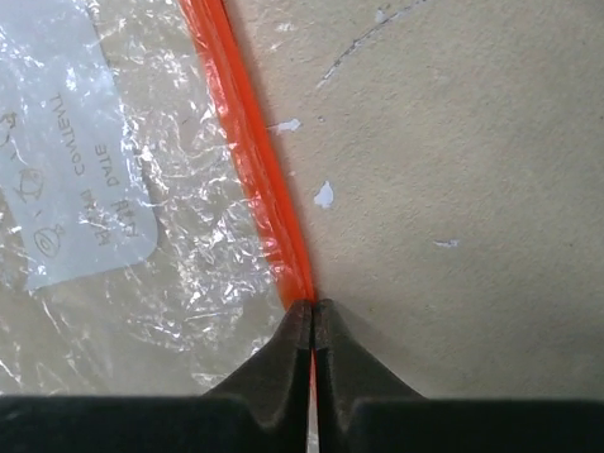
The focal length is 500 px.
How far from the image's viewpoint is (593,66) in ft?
0.39

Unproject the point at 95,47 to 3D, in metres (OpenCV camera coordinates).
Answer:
(-0.058, -0.050, 0.144)

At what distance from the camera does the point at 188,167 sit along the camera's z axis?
0.15 metres

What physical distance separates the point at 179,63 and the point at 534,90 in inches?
3.69

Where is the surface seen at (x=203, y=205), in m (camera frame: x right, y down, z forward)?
(-0.029, -0.006, 0.150)

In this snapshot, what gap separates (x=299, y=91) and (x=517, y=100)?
5.6cm

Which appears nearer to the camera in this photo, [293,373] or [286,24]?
[293,373]

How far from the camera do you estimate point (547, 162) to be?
0.13 meters

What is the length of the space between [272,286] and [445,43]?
8.2cm

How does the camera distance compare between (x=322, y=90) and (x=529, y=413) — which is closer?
(x=529, y=413)

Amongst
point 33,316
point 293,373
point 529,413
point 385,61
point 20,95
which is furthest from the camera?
point 33,316

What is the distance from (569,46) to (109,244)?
14.1 centimetres

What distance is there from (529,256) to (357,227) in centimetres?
4.8

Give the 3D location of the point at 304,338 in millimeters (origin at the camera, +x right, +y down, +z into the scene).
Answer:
(1, 25, 111)

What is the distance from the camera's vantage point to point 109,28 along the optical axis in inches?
5.56

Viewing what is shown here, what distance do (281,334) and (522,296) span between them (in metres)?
0.07

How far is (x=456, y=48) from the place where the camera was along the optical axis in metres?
0.12

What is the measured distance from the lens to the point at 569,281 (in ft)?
0.44

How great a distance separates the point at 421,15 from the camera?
125 mm

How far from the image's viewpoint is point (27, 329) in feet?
0.58

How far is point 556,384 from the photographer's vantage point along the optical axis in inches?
5.57

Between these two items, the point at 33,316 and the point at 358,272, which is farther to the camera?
the point at 33,316

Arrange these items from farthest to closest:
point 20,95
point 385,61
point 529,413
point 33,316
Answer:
point 33,316 > point 20,95 > point 385,61 > point 529,413
